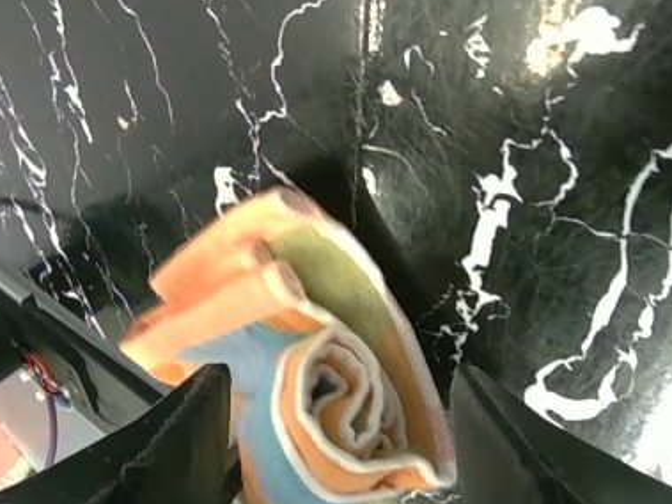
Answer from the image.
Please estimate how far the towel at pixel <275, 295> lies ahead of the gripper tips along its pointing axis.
5.8 cm
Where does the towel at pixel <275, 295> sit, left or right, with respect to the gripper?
left
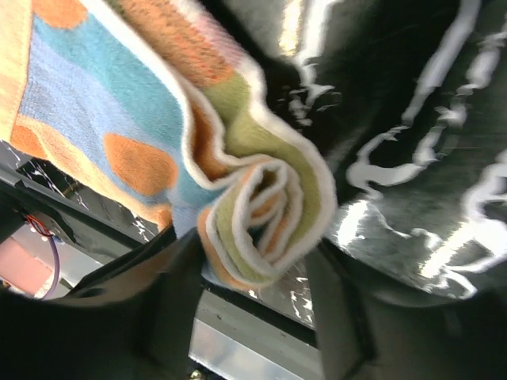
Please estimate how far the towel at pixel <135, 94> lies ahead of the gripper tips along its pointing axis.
2.7 cm
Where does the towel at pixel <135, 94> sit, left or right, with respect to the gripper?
left
